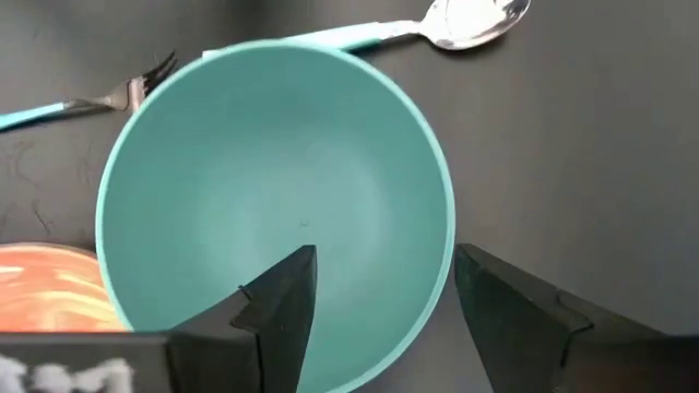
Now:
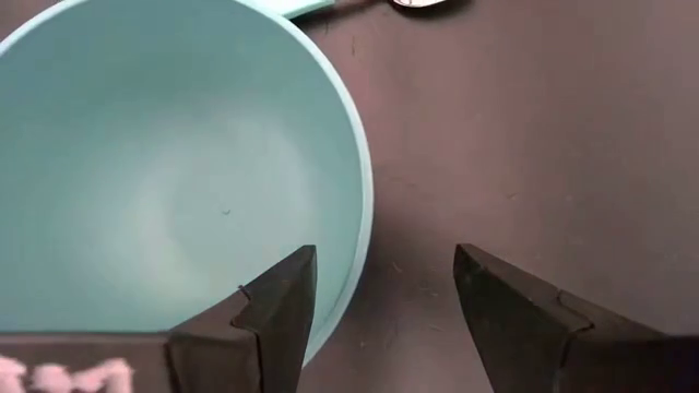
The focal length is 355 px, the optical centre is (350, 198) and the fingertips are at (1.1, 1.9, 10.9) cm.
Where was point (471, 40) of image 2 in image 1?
[500, 74]
